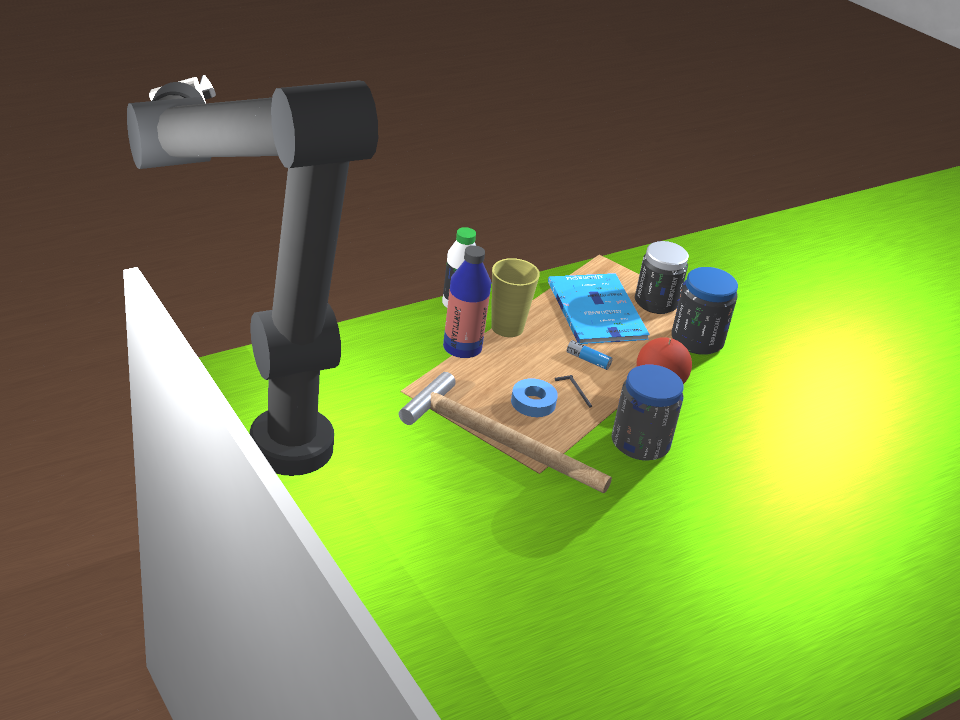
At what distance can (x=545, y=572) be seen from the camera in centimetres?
173.5

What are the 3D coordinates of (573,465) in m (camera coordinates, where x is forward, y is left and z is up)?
(1.865, -0.129, -0.145)

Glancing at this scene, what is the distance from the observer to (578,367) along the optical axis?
6.834 ft

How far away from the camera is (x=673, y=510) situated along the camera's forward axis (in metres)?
1.854

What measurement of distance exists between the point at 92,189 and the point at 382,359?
70.95 inches

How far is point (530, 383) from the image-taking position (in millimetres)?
2007

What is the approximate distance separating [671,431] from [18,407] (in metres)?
1.563

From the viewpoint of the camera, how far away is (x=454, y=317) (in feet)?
6.663

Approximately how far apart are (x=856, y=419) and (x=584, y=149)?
211.9 centimetres

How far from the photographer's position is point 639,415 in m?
1.878

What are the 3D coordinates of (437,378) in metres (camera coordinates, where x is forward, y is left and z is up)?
(1.983, 0.062, -0.027)

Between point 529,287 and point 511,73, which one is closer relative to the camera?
point 529,287

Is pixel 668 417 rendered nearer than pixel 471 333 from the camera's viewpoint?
Yes

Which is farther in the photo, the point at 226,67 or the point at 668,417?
the point at 226,67

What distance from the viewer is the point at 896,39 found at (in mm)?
4974

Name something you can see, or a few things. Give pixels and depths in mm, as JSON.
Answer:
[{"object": "cup", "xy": [512, 295], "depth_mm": 2065}, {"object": "jar", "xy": [661, 277], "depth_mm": 2172}]

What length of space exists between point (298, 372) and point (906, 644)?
843 mm

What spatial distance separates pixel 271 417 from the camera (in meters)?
1.803
